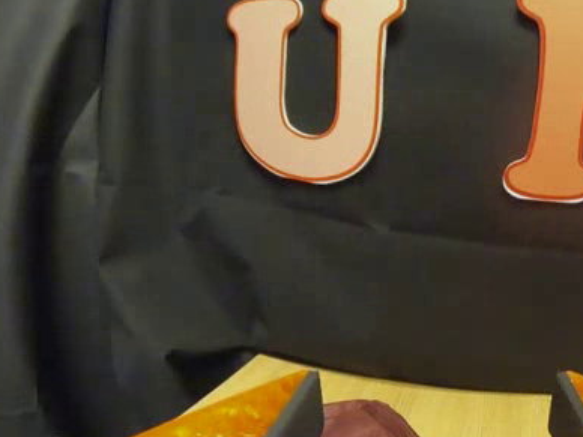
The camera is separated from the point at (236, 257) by eighty-one centimetres.
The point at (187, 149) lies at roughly eighty centimetres from the camera.
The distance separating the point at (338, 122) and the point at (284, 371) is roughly forty-eight centimetres.
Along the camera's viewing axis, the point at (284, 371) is seventy-nine centimetres out.
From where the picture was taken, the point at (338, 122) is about sixty-three centimetres away.
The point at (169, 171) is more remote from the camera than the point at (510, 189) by twenty-seven centimetres.
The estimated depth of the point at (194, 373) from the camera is eighty-five centimetres.
